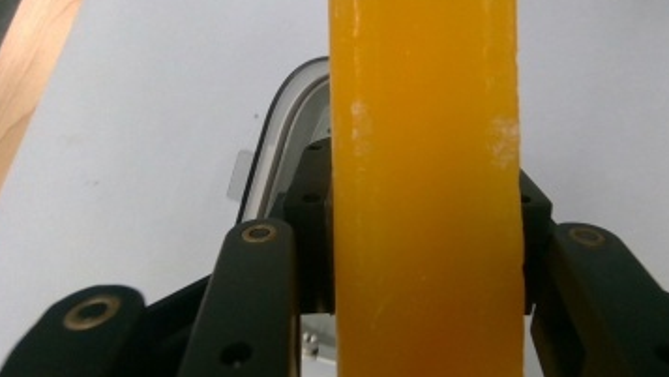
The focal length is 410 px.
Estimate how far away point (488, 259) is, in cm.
7.4
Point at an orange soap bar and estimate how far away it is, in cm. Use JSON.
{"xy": [430, 282], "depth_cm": 7.4}
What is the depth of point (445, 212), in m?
0.07
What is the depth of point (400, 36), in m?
0.07
